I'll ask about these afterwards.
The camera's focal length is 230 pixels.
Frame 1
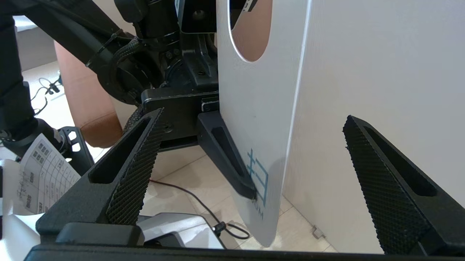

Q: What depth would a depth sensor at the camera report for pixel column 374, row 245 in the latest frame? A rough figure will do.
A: 0.62 m.
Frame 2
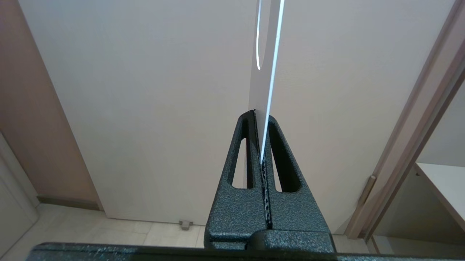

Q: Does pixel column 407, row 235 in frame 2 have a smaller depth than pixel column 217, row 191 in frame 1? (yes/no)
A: Yes.
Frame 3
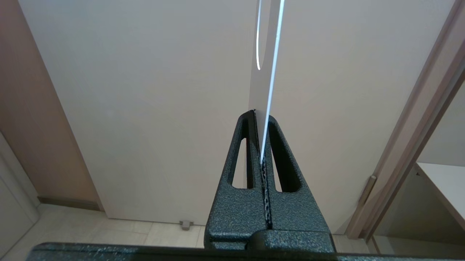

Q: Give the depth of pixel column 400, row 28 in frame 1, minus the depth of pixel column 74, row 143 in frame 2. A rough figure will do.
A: -0.47 m.
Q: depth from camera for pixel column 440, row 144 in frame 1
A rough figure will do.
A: 0.34 m.
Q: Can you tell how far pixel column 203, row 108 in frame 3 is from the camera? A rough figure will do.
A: 0.61 m.
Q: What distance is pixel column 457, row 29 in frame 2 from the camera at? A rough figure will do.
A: 0.44 m.
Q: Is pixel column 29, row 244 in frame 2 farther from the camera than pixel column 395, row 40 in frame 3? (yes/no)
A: Yes.
